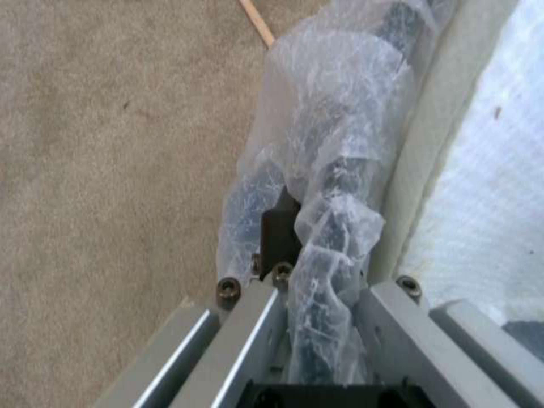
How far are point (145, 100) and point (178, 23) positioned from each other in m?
0.125

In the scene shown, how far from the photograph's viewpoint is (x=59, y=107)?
1.365ft

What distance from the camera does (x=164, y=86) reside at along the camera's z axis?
444 millimetres

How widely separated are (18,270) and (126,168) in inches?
6.53

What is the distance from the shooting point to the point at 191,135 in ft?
1.414

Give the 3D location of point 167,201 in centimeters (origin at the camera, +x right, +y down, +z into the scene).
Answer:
(-15.1, -0.4, 40.4)

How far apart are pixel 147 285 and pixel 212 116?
214 mm

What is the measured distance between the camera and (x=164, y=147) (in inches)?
16.59

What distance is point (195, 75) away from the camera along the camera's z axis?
45.5 cm

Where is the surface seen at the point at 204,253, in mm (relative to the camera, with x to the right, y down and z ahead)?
(-95, 51, 395)

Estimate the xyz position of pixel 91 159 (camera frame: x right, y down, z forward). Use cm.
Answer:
(-26.4, -5.1, 40.4)

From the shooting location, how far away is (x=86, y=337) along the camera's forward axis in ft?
1.157

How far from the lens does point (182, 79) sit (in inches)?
17.75

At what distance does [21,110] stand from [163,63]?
0.213m

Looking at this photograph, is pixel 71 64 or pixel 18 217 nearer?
pixel 18 217

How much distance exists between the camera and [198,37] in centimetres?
47.2

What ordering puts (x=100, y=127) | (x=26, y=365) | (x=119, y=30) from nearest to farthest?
(x=26, y=365)
(x=100, y=127)
(x=119, y=30)

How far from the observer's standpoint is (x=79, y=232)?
0.379 m

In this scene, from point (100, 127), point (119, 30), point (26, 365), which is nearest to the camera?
point (26, 365)

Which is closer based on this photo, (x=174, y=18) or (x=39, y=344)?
(x=39, y=344)

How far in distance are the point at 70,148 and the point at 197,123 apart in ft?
0.609

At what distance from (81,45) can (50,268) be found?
274mm
